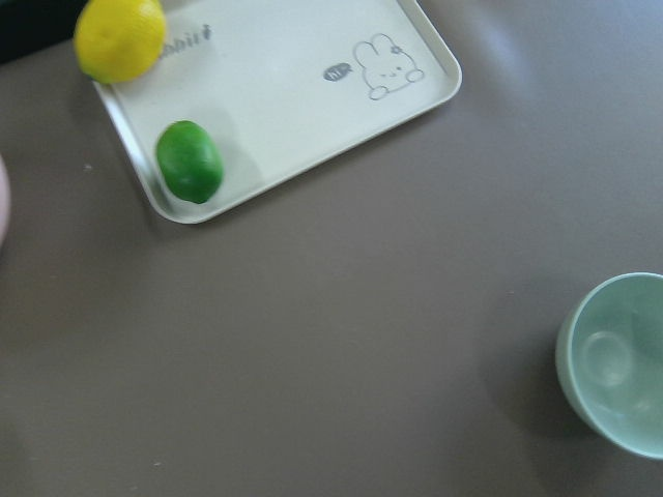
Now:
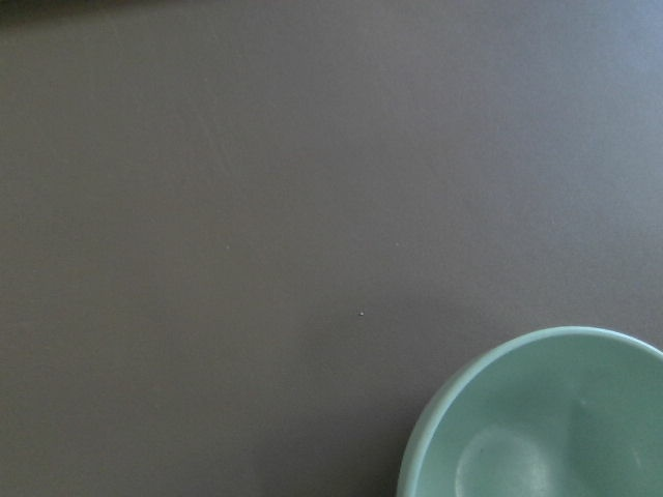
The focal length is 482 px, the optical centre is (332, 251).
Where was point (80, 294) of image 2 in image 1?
[374, 308]
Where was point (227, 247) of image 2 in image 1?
[436, 271]
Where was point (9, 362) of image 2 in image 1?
[353, 347]
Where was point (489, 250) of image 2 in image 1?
[568, 244]
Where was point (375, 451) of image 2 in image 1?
[536, 359]
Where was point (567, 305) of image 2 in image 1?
[617, 266]
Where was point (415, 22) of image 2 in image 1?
[497, 128]
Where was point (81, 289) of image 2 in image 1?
[374, 306]
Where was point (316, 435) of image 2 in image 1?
[505, 356]
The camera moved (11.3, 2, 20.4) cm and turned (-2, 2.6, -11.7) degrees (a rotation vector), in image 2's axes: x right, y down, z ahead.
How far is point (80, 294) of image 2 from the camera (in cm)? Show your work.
Match in image 1: (374, 308)
Lens distortion: small
Corrected for the turn = (374, 308) rotated by (2, -2.6, 11.7) degrees = (341, 296)
Disparity in x = 341 - 80 = 261 px
Pixels from centre = 341 - 332 = 9 px
Depth = (focal length * move right - pixels from centre * move ahead) / disparity = (482 * 11.3 - 9 * 20.4) / 261 = (5446.6 - 183.6) / 261 = 5263 / 261 = 20.2 cm
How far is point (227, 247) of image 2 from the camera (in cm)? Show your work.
Match in image 1: (436, 271)
Lens distortion: small
Corrected for the turn = (436, 271) rotated by (2, -2.6, 11.7) degrees = (409, 272)
Disparity in x = 409 - 227 = 182 px
Pixels from centre = 409 - 332 = 77 px
Depth = (focal length * move right - pixels from centre * move ahead) / disparity = (482 * 11.3 - 77 * 20.4) / 182 = (5446.6 - 1570.8) / 182 = 3875.8 / 182 = 21.3 cm
